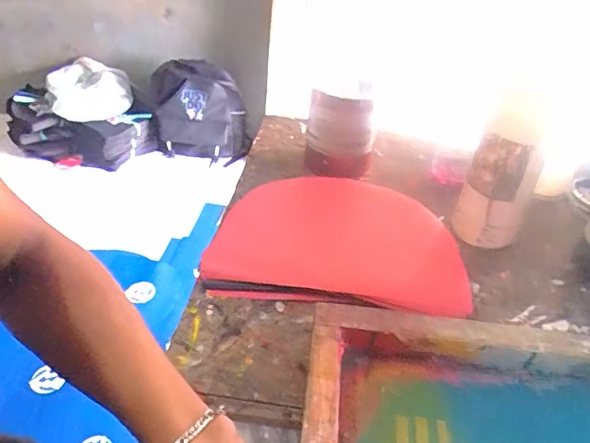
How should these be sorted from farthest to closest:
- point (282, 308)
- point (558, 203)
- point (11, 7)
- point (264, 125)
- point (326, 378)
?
point (11, 7) → point (264, 125) → point (558, 203) → point (282, 308) → point (326, 378)

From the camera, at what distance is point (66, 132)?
5.561ft

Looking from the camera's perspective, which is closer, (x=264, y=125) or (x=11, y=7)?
(x=264, y=125)

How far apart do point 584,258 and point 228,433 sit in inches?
19.70

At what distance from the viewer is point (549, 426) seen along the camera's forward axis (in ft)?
1.48

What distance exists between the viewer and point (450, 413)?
458 millimetres

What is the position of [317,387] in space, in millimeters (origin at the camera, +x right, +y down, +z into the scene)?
(19, 141, 421)

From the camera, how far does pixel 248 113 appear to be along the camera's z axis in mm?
1746

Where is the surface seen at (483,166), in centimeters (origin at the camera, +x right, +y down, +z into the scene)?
(22.2, -6.4, 58.5)

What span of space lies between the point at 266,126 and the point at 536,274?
490 mm

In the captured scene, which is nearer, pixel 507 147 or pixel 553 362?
pixel 553 362

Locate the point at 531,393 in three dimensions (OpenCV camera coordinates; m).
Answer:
(0.226, 0.164, 0.475)

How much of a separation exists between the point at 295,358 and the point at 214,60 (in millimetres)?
1353

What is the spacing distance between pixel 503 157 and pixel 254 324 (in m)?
0.34

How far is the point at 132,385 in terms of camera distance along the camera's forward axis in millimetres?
338

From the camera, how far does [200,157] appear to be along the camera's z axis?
5.952 feet

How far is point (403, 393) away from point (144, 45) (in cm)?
144.8

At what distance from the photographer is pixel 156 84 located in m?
1.67

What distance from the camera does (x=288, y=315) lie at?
0.54 metres

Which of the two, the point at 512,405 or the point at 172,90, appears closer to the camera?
the point at 512,405

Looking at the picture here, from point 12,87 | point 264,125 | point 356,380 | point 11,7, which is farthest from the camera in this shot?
point 12,87

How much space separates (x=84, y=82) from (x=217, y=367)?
153.4 cm

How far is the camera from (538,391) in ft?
1.56
